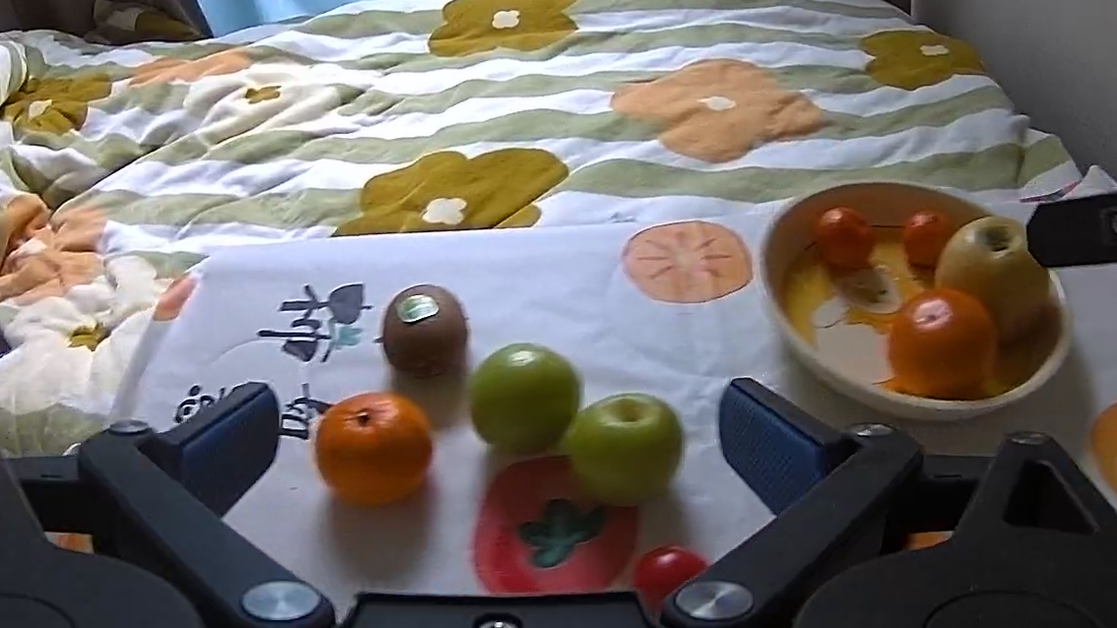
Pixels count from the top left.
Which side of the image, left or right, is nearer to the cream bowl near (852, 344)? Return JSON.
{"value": "right"}

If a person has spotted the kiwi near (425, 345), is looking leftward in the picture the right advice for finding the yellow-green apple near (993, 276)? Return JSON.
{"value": "no"}

